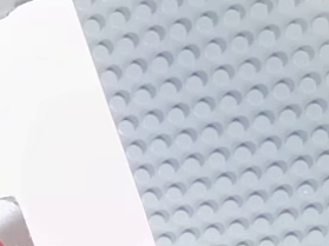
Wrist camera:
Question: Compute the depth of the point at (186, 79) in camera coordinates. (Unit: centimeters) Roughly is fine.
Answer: ~19 centimeters.

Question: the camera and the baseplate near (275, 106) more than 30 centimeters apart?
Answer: No.

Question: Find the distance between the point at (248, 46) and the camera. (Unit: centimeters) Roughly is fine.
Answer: ~18 centimeters.

